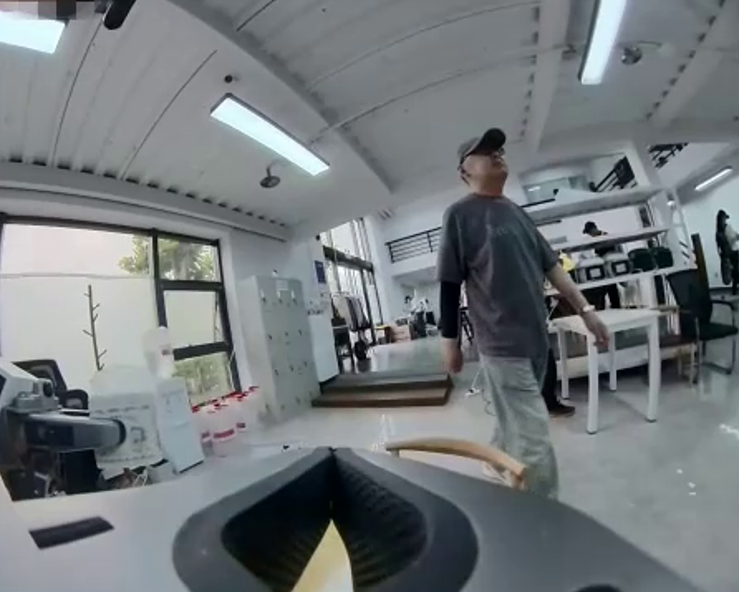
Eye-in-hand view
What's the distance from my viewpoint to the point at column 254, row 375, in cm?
285.8 centimeters
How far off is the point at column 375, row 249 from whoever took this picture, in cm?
567.9 centimeters
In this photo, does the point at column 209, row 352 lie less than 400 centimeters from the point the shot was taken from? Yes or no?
yes
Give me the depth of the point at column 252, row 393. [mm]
2426 millimeters
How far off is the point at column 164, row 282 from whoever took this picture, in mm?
2431 millimeters
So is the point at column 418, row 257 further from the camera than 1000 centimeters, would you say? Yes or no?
no
